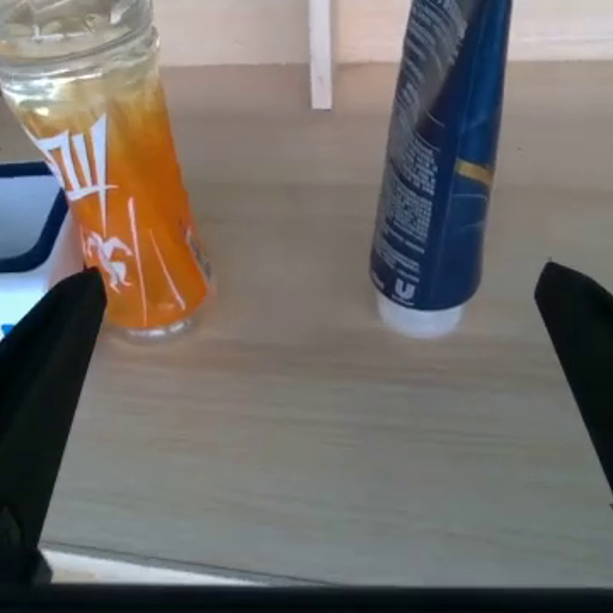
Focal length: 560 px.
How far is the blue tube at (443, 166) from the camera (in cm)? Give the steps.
True span ≈ 4.5 cm
Edges: (385, 159), (495, 173)
Span in pixels = √((495 − 385)² + (173 − 159)²) = 111 px
Distance = focal length × true span ÷ span in pixels = 560 × 4.5 ÷ 111 = 22.7 cm
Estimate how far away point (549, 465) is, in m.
0.243
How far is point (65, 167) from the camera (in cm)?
23.1
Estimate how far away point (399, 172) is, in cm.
23.3
